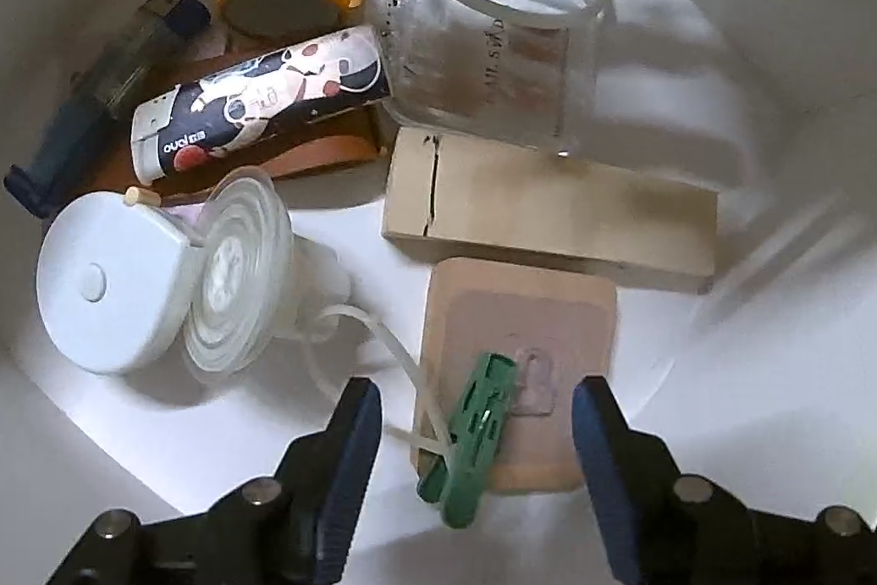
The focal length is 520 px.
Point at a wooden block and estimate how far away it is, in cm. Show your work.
Pixel: (546, 222)
Edges: (544, 268), (559, 158)
Span in the image = √((559 - 544)² + (268 - 158)²) = 111 px
Real span ≈ 3.6 cm
Depth = focal length × real span / span in the image = 520 × 3.6 / 111 = 16.9 cm
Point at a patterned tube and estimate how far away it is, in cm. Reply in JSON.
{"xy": [258, 110], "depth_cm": 13.2}
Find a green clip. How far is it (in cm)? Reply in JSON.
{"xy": [472, 442], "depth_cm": 15.3}
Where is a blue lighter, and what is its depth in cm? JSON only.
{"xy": [105, 103], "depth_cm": 12.4}
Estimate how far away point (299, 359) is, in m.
0.158
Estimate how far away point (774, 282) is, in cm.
16.8
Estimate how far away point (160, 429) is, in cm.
14.4
